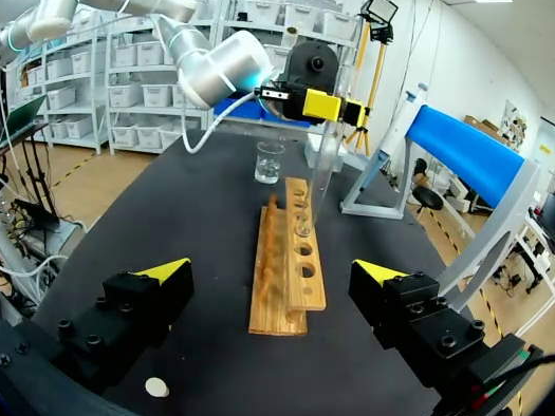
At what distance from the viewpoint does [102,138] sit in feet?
6.249

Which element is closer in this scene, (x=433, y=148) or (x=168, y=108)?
(x=433, y=148)

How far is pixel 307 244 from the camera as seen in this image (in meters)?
0.258

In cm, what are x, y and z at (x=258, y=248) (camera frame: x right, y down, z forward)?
(-2.9, 6.3, 33.9)

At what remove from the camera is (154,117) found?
2.044 meters

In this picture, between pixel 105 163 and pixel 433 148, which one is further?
pixel 105 163

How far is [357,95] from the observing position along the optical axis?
2.072 m

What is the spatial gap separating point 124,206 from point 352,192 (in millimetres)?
471

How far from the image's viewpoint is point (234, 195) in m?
0.464

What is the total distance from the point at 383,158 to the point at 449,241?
2.078m

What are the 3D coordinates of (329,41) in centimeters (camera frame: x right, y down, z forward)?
(43.7, -134.2, 141.3)

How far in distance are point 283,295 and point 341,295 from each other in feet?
0.294

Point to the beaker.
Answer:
(271, 162)

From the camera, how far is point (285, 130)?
2149 mm

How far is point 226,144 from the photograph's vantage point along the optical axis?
0.686m

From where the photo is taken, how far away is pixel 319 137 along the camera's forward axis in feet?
2.166

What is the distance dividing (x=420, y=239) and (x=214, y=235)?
433mm

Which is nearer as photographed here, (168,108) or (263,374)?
(263,374)
